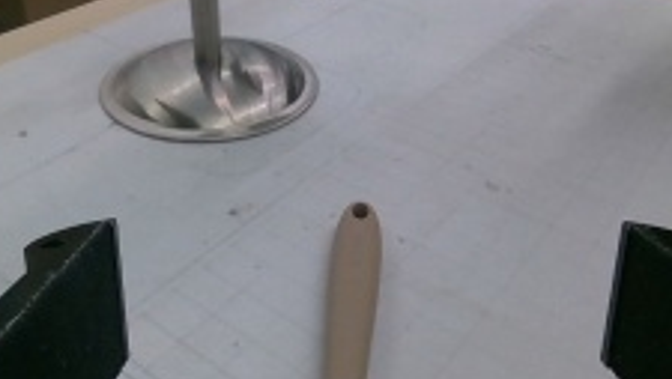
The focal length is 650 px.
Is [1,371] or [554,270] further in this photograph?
[554,270]

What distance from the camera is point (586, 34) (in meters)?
0.552

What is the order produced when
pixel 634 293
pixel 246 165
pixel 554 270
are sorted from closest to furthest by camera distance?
pixel 634 293
pixel 554 270
pixel 246 165

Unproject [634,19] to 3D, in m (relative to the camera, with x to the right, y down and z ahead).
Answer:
(0.259, -0.147, 0.585)

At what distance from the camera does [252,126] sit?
40.6 cm

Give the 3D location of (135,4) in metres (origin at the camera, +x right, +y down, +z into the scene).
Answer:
(-0.173, -0.160, 0.561)

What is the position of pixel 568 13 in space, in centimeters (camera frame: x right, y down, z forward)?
(20.4, -15.4, 58.9)

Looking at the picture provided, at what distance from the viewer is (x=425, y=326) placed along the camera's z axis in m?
0.287

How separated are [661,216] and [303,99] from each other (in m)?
0.225

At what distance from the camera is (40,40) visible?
501 mm

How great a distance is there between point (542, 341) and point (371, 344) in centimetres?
7.4

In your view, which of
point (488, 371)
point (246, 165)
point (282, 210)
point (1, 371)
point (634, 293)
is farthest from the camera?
point (246, 165)

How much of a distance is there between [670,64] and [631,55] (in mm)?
29

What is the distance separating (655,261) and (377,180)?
0.285m

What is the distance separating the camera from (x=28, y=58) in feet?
1.560

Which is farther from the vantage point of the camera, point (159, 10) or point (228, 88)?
point (159, 10)

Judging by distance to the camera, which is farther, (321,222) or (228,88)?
(228,88)

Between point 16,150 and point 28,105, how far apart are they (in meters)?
0.055

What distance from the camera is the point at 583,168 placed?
0.394m

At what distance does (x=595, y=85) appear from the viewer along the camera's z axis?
0.482 m

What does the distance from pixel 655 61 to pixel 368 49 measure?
0.732ft

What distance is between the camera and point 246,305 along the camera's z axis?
0.951 feet

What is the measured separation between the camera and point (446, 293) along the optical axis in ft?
0.998
